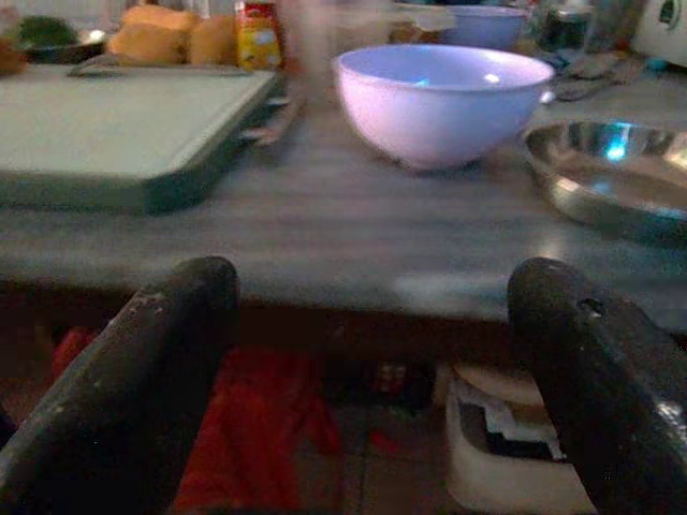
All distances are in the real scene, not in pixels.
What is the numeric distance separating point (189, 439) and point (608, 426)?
0.216ft

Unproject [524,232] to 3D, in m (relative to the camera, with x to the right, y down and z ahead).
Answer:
(0.092, -0.012, 0.227)

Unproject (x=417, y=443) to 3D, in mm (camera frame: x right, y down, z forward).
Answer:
(140, 379, 883)

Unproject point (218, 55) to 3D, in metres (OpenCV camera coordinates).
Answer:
(-0.140, -0.218, 0.472)

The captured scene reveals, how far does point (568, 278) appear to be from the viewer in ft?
0.274

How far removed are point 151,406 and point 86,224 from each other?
18.7cm

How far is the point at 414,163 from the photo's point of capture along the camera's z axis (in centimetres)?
28.5

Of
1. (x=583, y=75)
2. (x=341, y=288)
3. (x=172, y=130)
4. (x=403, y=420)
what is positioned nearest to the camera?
(x=341, y=288)

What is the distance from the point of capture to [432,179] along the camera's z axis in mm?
269

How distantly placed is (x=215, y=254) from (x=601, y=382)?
16.9 cm

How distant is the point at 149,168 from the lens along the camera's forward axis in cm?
22.9

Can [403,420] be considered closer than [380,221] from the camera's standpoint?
No

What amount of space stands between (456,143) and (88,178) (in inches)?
8.13

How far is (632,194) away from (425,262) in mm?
154

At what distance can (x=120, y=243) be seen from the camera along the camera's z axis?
204 mm

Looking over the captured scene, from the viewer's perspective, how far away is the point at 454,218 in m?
0.235

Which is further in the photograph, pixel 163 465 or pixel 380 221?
pixel 380 221

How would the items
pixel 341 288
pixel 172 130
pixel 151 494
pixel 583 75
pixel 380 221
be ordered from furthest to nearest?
pixel 583 75 → pixel 172 130 → pixel 380 221 → pixel 341 288 → pixel 151 494

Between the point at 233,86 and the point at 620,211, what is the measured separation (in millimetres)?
307

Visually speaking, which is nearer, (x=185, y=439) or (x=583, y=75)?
(x=185, y=439)

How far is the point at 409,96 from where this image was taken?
0.800ft

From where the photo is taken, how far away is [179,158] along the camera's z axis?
242 millimetres

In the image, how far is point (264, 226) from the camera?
0.727 feet
